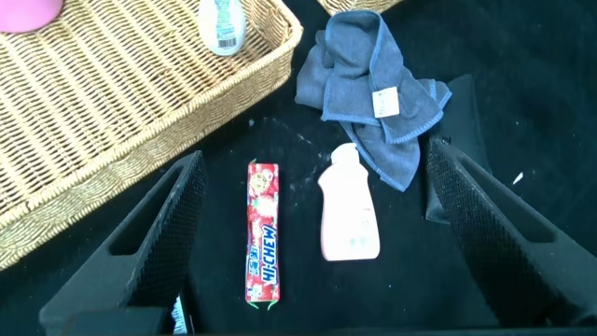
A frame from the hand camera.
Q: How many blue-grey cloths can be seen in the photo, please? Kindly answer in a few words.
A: Just one cloth
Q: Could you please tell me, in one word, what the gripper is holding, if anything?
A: Nothing
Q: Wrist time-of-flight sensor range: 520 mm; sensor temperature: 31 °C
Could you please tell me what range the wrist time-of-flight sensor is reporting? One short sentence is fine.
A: The wrist time-of-flight sensor reports a range of 520 mm.
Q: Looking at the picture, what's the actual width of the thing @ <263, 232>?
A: Close to 2.7 cm.
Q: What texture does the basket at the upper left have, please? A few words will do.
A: A woven, wicker-like texture
